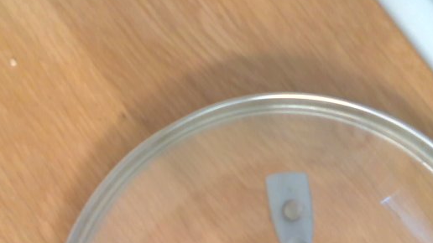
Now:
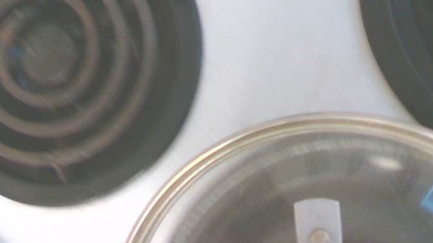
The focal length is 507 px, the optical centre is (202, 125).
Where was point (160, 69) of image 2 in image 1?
out of view
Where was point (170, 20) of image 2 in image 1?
out of view
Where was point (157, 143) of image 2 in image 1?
out of view
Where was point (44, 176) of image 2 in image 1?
out of view
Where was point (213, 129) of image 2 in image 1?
out of view
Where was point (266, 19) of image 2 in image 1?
out of view
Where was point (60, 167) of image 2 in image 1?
out of view
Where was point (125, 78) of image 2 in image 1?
out of view
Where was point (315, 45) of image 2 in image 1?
out of view
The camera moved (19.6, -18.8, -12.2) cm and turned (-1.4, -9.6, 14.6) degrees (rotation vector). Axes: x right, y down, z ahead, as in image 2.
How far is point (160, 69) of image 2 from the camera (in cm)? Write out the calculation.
Match in image 1: out of view, so can't triangulate
Depth by eye ≈ 30.4 cm
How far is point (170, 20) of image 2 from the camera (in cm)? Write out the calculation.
Match in image 1: out of view, so can't triangulate
Depth by eye ≈ 30.6 cm
